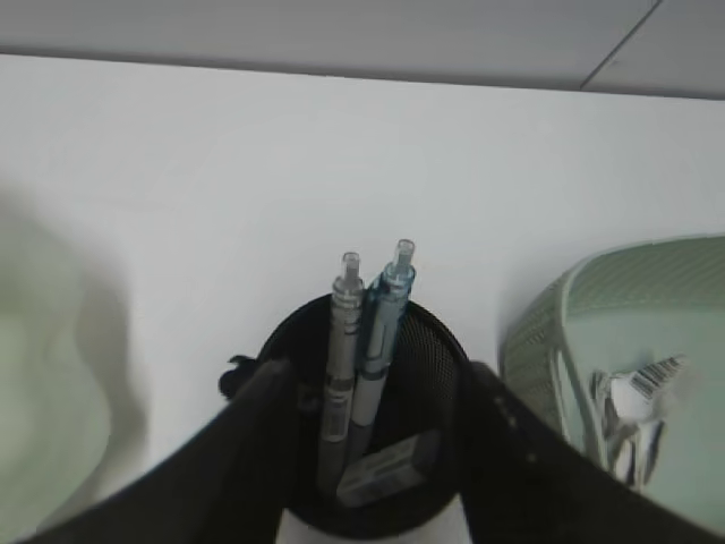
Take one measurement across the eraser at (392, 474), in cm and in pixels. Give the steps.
True span ≈ 1.7 cm
Endpoints: (382, 449), (400, 492)
Apparent span = sqrt((400 - 382)^2 + (492 - 449)^2) = 47 px
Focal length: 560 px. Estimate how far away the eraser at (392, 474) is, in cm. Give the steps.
Depth = focal length * true span / apparent span = 560 * 1.7 / 47 = 20.3 cm
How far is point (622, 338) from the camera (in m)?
0.333
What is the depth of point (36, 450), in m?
0.245
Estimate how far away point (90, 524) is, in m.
0.064
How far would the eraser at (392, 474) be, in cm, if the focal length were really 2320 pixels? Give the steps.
Depth = focal length * true span / apparent span = 2320 * 1.7 / 47 = 83.9 cm
